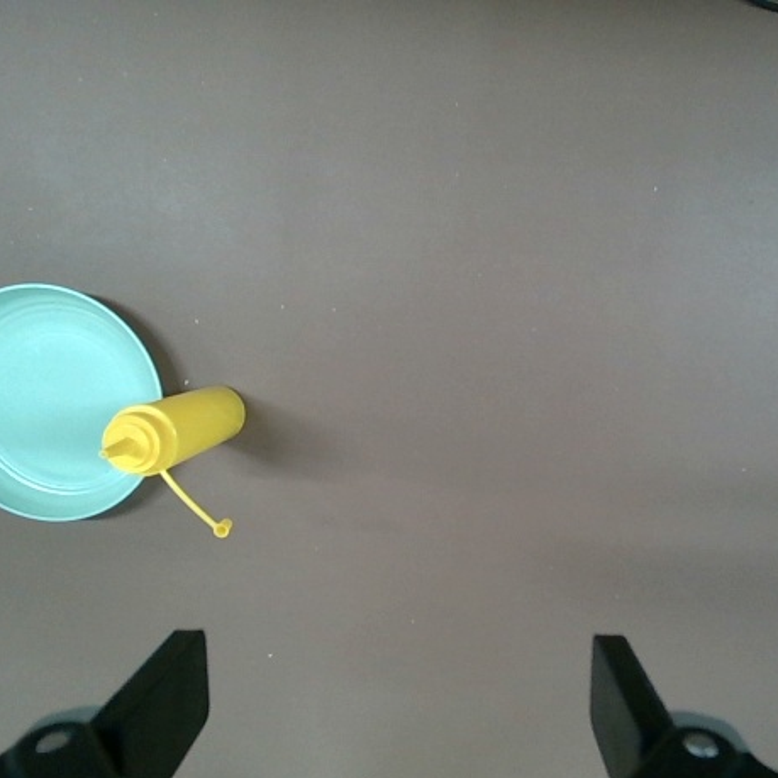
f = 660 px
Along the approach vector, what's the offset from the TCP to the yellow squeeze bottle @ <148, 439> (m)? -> 0.244 m
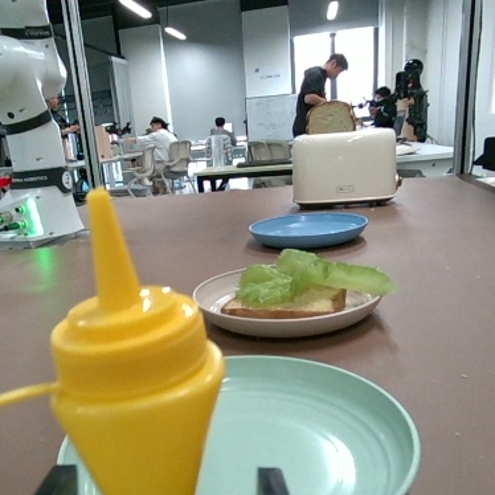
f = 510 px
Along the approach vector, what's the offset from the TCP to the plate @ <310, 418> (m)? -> 0.164 m
